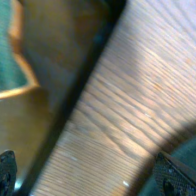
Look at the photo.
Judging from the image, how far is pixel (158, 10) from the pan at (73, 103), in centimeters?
about 17.9 cm
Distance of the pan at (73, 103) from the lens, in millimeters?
about 210 mm
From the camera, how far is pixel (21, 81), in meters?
about 0.161 m
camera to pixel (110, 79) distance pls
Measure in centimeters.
about 22.8 cm
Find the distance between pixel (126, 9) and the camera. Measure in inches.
about 9.3 in
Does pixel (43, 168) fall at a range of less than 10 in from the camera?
yes
